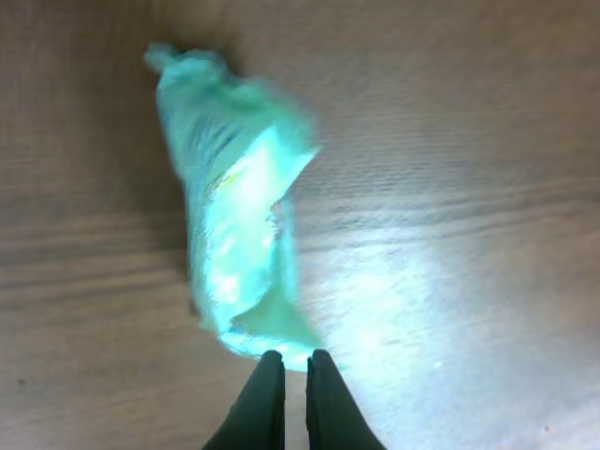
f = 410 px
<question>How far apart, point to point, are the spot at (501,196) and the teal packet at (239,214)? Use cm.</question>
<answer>In the real scene, the spot at (501,196) and the teal packet at (239,214) are separated by 16.3 centimeters, point to point.</answer>
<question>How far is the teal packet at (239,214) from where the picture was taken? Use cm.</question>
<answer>The depth of the teal packet at (239,214) is 12.6 centimeters.</answer>
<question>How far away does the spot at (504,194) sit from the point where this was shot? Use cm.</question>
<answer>Seen from the camera, the spot at (504,194) lies at a depth of 22.4 centimeters.</answer>
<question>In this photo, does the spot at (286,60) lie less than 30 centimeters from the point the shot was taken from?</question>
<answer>yes</answer>
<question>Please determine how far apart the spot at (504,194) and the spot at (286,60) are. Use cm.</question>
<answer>As the crow flies, the spot at (504,194) to the spot at (286,60) is 14.3 centimeters.</answer>
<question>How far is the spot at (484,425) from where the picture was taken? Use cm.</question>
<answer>The distance between the lens and the spot at (484,425) is 32.8 centimeters.</answer>
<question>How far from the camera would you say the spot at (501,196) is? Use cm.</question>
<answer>The spot at (501,196) is at a depth of 22.4 centimeters.</answer>
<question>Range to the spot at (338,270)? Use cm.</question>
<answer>In camera coordinates, the spot at (338,270) has a depth of 21.0 centimeters.</answer>
